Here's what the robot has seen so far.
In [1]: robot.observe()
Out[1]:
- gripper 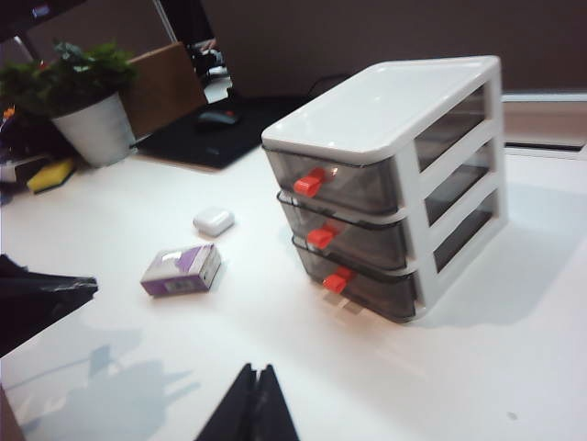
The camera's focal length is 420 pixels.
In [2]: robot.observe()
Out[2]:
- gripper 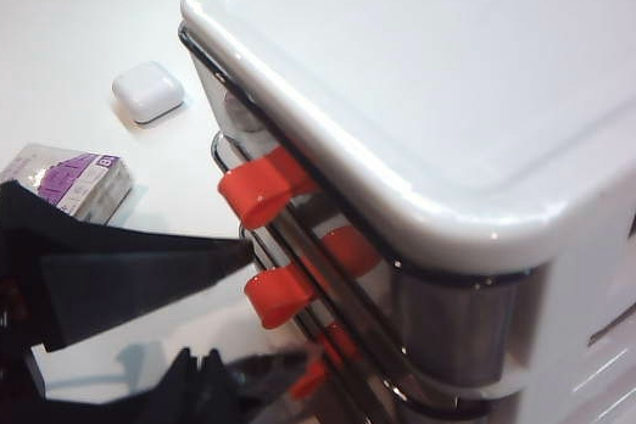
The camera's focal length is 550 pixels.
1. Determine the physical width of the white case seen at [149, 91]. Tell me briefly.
Maybe 4.0 cm.
